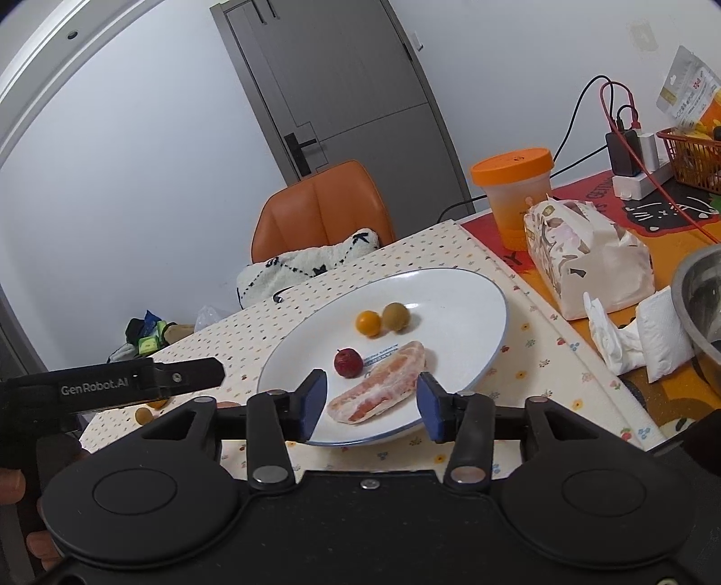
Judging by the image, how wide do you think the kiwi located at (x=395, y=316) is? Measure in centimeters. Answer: About 2.5 cm across.
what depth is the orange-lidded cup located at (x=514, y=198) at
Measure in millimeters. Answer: 320 mm.
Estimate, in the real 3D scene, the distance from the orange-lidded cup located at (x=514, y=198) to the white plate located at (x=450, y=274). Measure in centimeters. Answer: Around 12.2 cm, point to point.
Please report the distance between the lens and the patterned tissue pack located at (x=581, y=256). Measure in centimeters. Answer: Roughly 19.9 cm from the viewpoint.
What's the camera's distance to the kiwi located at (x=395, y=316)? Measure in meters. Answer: Approximately 0.280 m.
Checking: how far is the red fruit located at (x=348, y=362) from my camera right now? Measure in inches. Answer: Roughly 10.3 in from the viewpoint.
